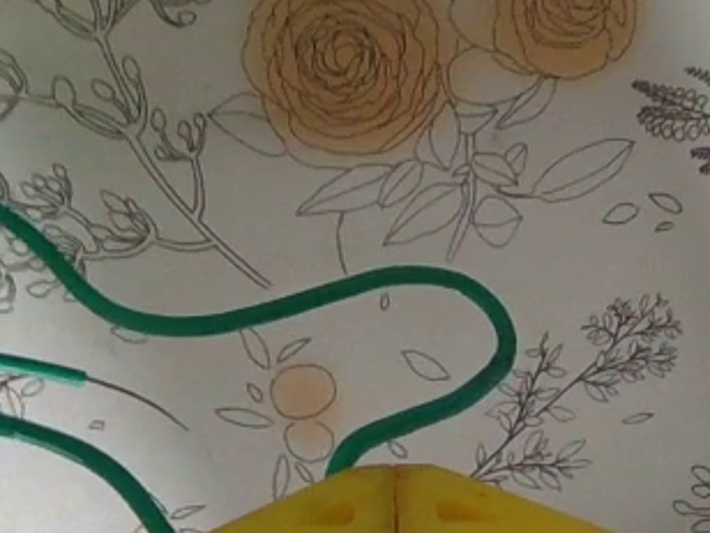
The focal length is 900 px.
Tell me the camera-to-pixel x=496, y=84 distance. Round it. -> 17 cm.
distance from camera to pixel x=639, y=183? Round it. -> 17 cm.
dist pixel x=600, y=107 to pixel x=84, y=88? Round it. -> 10 cm.
